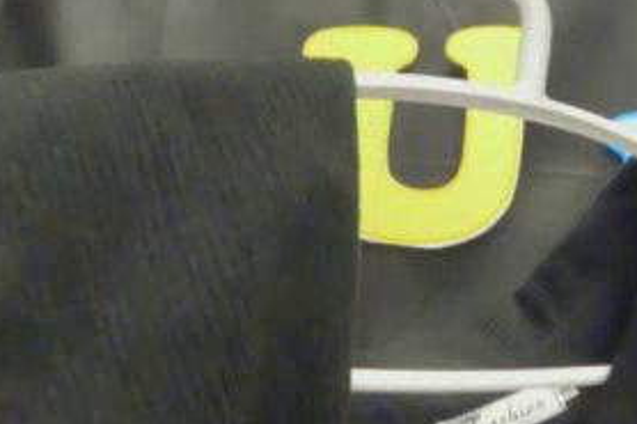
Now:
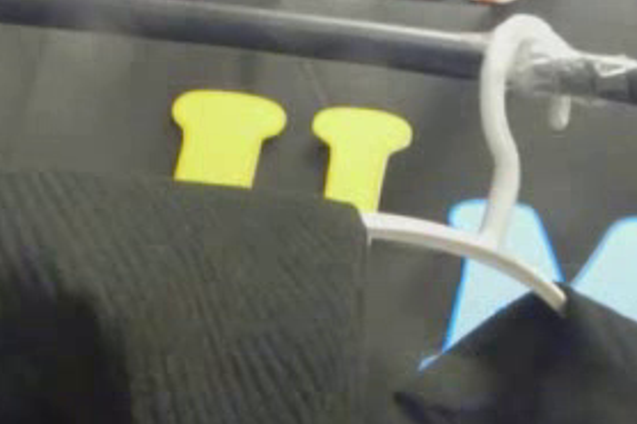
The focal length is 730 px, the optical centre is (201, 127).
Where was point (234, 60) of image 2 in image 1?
out of view
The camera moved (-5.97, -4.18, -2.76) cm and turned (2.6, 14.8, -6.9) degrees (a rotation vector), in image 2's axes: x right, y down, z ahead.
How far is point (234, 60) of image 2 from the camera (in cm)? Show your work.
Same point in image 1: out of view, so can't triangulate
Estimated depth ≈ 104.5 cm
